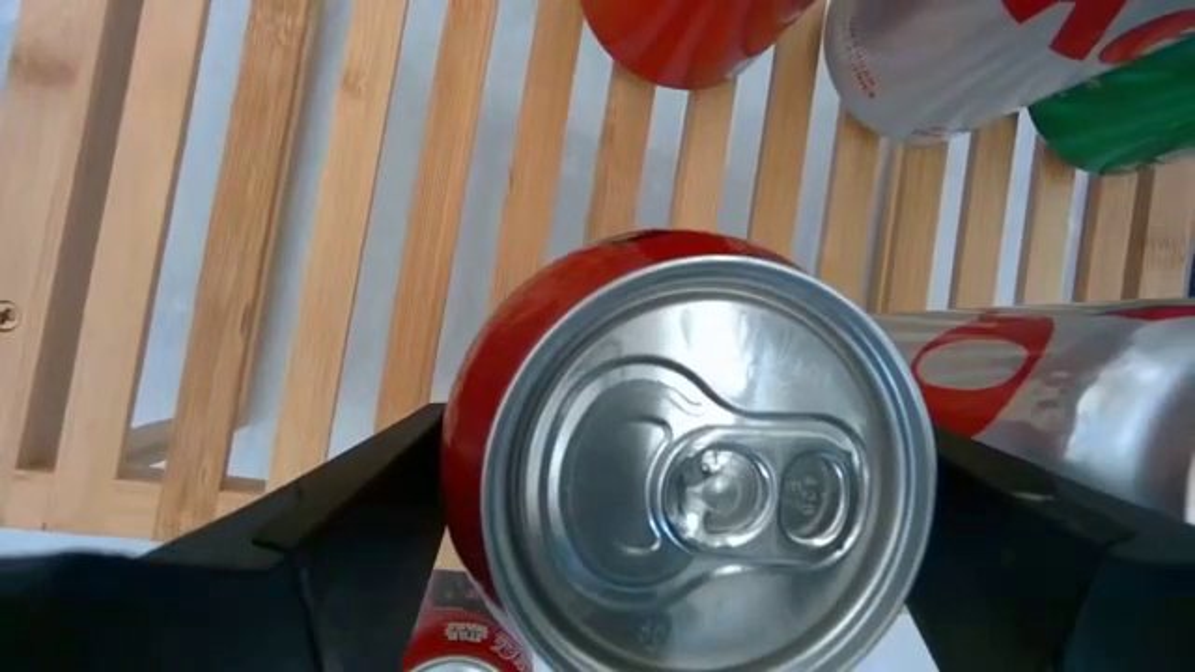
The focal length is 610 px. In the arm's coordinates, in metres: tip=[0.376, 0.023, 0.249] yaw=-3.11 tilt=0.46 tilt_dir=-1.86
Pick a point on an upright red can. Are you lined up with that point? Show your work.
Upright red can: at (682, 465)
Spot straight below the gripper: (654, 436)
Offset right in the image ~ -0.005 m (as if seen from straight overhead; perspective puts the point's pixel right of the landing spot)
Offset up in the image ~ 0.000 m
Image right, in the arm's axes = (cos(yaw), sin(yaw)) = (cos(-3.11), sin(-3.11)) = (-1.000, -0.032)
Image up, in the arm's axes = (-sin(yaw), cos(yaw)) = (0.032, -1.000)
Move = offset right * image right + offset up * image up = -0.005 * (-1.000, -0.032) + 0.000 * (0.032, -1.000) = (0.005, 0.000) m
Goal = tip + move = (0.376, 0.023) + (0.005, 0.000) = (0.381, 0.023) m
Length of the move = sqrt(0.005**2 + 0.000**2) = 0.005 m
Lined up (within 0.02 m)? 0.005 < 0.02, so yes
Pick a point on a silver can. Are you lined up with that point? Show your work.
Silver can: at (1082, 381)
Spot straight below the gripper: (654, 436)
Offset right in the image ~ 0.064 m
Offset up in the image ~ 0.010 m
Image right, in the arm's axes = (cos(yaw), sin(yaw)) = (cos(-3.11), sin(-3.11)) = (-1.000, -0.032)
Image up, in the arm's axes = (-sin(yaw), cos(yaw)) = (0.032, -1.000)
Move = offset right * image right + offset up * image up = 0.064 * (-1.000, -0.032) + 0.010 * (0.032, -1.000) = (-0.064, -0.012) m
Goal = tip + move = (0.376, 0.023) + (-0.064, -0.012) = (0.312, 0.011) m
Length of the move = sqrt((-0.064)**2 + (-0.012)**2) = 0.065 m
Lined up (within 0.02 m)? 0.065 >= 0.02, so no
